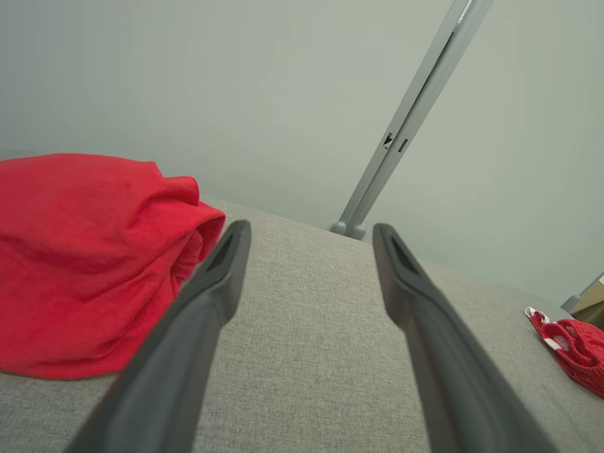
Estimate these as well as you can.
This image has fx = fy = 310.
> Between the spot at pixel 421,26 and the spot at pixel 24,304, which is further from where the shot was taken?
Of the spot at pixel 24,304 and the spot at pixel 421,26, the one farther from the camera is the spot at pixel 421,26.
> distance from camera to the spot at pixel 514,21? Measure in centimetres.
The spot at pixel 514,21 is at a depth of 53.3 cm.
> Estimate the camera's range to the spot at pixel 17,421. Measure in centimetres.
Seen from the camera, the spot at pixel 17,421 lies at a depth of 15.3 cm.
